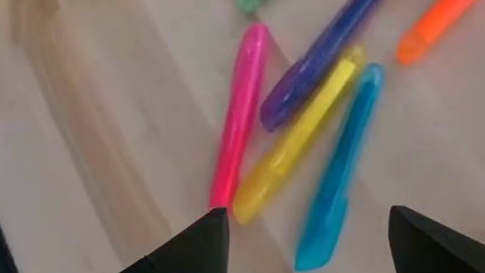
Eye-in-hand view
How should I move, left or right, to get my gripper in line with the orange marker near (412, 51)? right
How should I move, left or right, to get my gripper in line with the pink marker near (253, 49)? left
in my own camera frame should I move up or down so I'm pointing straight at the pink marker near (253, 49) up
Estimate how much forward motion is left before the fingertips draw even with the light blue marker near (325, 222). (Unit: centimetres) Roughly is fine. Leave out the unit. 4
Tell me the distance from the viewpoint to the purple marker near (299, 82). (Unit: centimetres) Roughly is fine. Leave out the unit. 16
Along the direction of approach, how far does the pink marker near (253, 49) lie ahead of the tips, in centimetres? Roughly is fine. Leave out the unit. 8
